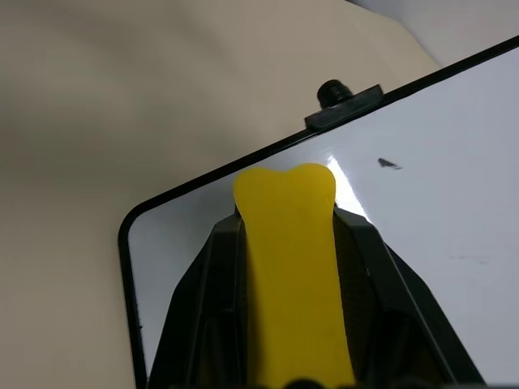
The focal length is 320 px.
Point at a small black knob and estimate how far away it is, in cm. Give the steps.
Pixel: (332, 93)
Endpoints: (318, 99), (345, 86)
Apparent size = sqrt((345 - 318)^2 + (99 - 86)^2) = 30 px
Physical size ≈ 1.2 cm
Distance = focal length * physical size / apparent size = 320 * 1.2 / 30 = 12.8 cm
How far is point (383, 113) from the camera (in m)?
0.135
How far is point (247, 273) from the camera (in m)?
0.087
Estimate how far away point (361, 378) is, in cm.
7.0
